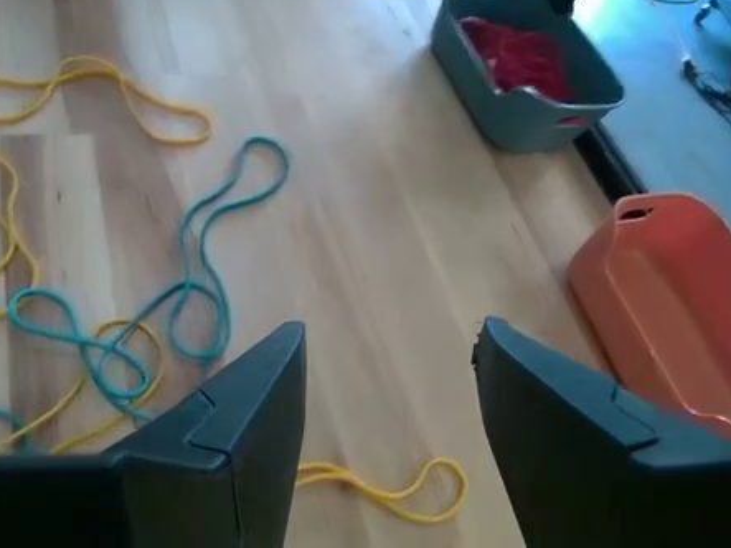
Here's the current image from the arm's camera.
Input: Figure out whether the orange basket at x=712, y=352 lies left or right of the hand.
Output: Right
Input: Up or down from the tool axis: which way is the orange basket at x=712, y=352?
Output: Down
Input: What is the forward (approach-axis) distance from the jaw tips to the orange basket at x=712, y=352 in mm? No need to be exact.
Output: About 212 millimeters
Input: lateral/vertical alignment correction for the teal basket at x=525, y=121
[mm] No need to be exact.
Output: 114 millimeters right / 9 millimeters up
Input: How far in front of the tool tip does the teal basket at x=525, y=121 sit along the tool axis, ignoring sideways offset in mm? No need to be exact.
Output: About 287 millimeters
